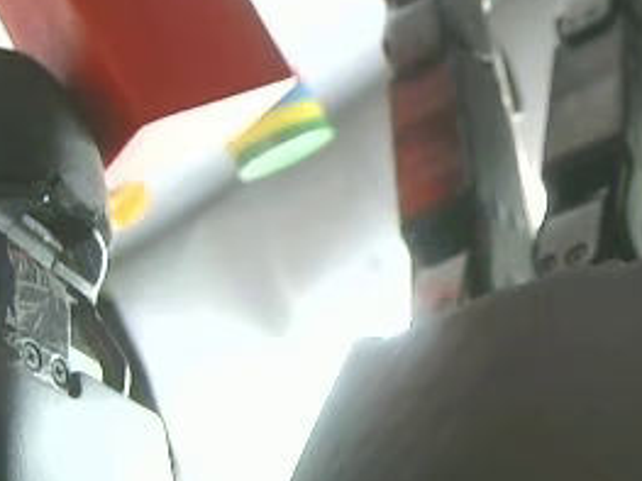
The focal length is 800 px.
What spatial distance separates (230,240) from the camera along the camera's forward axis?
0.62 metres

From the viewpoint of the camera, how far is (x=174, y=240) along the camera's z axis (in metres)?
0.66

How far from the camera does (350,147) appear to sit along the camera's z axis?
0.54 meters

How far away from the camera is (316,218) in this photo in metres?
0.57

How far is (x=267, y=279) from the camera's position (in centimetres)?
60.9
